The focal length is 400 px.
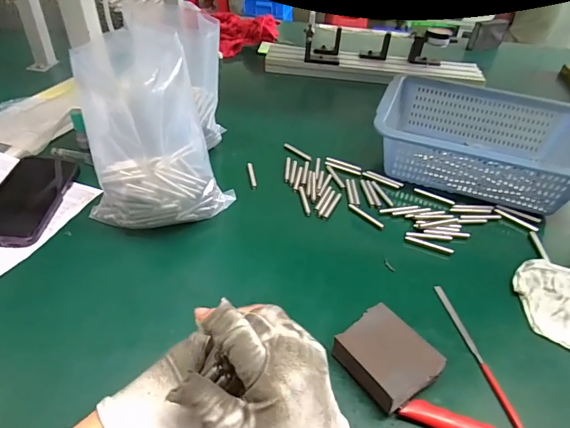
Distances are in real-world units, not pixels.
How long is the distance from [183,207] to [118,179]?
82 mm

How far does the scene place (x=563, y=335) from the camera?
1.368 feet

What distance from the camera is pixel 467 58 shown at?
1.135 metres

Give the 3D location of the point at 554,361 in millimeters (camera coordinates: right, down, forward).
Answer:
(269, 147, 399)

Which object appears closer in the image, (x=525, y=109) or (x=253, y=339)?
(x=253, y=339)

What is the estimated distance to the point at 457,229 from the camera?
0.529 metres

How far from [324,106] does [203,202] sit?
596 mm

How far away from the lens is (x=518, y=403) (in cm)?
36.5

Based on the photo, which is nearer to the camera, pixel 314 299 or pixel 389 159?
pixel 314 299

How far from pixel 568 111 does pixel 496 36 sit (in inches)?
22.79

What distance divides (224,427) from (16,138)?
0.626m

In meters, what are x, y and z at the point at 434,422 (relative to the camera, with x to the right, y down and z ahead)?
(0.126, 0.175, 0.335)

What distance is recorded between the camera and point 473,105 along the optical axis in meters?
0.703

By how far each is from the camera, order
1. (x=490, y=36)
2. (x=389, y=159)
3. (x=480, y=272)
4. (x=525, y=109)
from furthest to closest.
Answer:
(x=490, y=36) > (x=525, y=109) > (x=389, y=159) > (x=480, y=272)

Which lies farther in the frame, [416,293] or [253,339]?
[416,293]

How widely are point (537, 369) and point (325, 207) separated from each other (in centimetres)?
30.0

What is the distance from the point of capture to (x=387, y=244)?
50.7cm

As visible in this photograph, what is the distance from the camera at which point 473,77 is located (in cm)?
91.0

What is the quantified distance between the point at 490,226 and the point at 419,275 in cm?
15.5

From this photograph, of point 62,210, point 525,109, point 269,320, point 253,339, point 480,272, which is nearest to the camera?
point 253,339

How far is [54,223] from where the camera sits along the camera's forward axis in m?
0.511

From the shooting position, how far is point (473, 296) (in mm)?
457

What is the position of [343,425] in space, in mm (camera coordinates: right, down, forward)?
(41, 146, 276)
